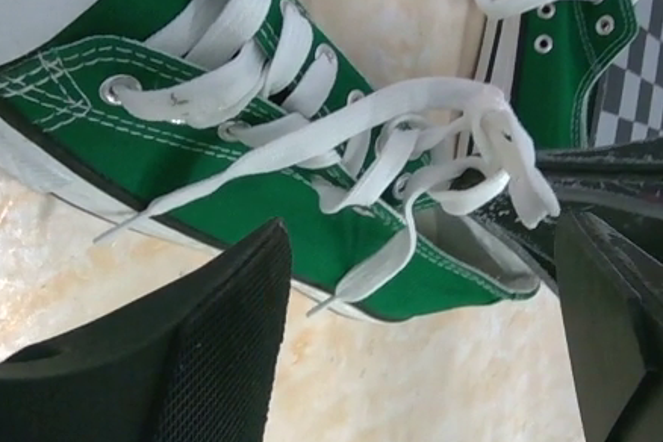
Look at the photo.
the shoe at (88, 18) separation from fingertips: 0.093m
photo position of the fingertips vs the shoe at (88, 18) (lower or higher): lower
